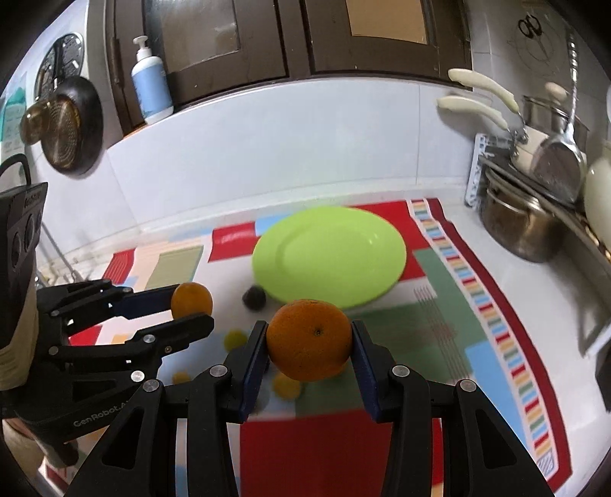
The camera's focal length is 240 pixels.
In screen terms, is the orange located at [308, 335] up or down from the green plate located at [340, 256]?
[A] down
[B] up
A

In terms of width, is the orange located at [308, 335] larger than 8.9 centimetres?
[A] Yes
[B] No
B

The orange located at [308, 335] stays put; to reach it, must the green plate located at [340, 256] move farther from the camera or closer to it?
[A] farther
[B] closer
B

